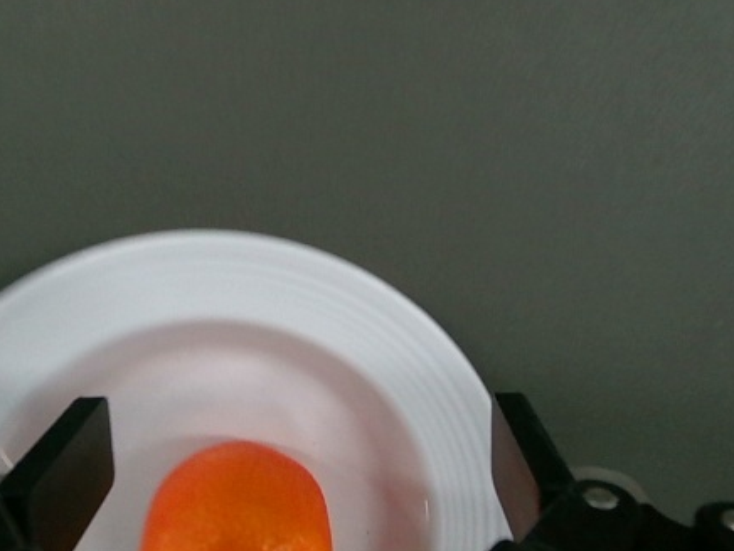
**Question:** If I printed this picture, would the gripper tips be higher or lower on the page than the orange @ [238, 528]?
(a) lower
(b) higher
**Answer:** (b) higher

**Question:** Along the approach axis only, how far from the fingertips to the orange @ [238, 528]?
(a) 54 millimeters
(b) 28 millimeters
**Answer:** (b) 28 millimeters

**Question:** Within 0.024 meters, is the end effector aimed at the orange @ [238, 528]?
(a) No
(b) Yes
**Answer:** (a) No

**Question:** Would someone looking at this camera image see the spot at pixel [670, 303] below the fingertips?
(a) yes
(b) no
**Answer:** (b) no

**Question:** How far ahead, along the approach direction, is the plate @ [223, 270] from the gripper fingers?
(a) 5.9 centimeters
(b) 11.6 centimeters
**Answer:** (a) 5.9 centimeters

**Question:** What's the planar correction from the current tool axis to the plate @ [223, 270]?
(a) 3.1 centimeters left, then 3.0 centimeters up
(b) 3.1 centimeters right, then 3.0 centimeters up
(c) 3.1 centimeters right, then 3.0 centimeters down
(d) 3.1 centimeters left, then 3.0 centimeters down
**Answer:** (a) 3.1 centimeters left, then 3.0 centimeters up

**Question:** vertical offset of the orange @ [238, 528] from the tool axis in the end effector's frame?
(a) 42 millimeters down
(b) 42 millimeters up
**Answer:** (a) 42 millimeters down

